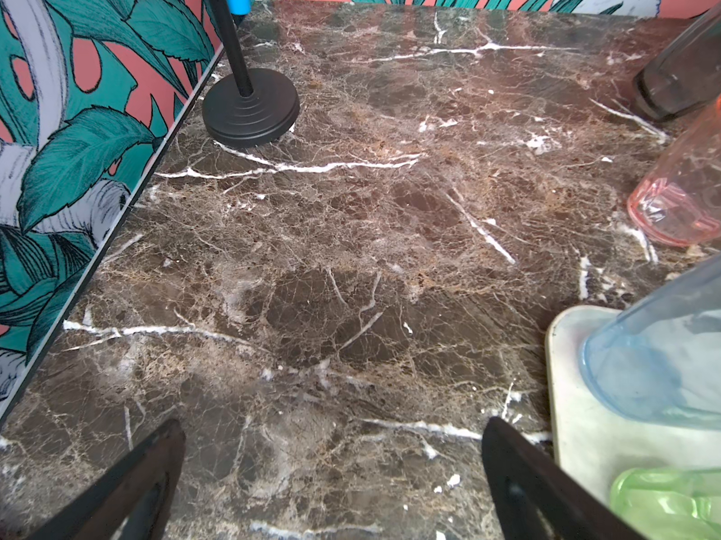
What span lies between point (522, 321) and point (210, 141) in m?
0.354

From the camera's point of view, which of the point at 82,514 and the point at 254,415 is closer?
the point at 82,514

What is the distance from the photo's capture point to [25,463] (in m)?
0.196

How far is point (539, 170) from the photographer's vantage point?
320mm

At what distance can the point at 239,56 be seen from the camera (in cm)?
29.4

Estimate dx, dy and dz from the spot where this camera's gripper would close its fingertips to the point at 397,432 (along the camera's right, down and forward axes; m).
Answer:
(0.035, 0.057, 0.123)

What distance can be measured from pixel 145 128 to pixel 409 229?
1.158 feet

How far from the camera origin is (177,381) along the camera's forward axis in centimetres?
22.4

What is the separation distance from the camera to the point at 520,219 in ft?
0.966

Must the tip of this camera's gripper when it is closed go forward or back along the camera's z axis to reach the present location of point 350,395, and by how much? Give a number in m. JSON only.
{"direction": "forward", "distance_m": 0.131}

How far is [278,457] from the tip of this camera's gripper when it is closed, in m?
0.142

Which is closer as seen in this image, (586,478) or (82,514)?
(82,514)

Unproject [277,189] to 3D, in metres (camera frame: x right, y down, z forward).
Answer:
(-0.087, -0.078, 0.303)

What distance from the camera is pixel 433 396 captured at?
9.00 inches

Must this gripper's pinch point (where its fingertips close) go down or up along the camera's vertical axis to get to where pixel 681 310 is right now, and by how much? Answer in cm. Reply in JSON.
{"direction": "up", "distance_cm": 3.0}

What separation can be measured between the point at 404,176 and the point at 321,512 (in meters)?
0.271

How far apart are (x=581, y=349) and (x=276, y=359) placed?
0.225 m

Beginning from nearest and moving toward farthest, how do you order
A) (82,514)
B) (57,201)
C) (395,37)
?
(82,514) < (57,201) < (395,37)

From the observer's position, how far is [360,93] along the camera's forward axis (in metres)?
0.366

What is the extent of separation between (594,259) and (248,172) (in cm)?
33.1

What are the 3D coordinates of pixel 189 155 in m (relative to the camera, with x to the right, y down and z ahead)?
(-0.193, -0.120, 0.319)

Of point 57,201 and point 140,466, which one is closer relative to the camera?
point 140,466

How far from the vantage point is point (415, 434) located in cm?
21.8

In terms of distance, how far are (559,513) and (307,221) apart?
25.4 centimetres

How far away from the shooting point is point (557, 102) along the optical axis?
0.361 metres

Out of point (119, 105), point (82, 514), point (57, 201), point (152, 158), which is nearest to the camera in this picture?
point (82, 514)

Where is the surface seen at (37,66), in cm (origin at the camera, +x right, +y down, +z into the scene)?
(-27.9, -16.4, 22.8)
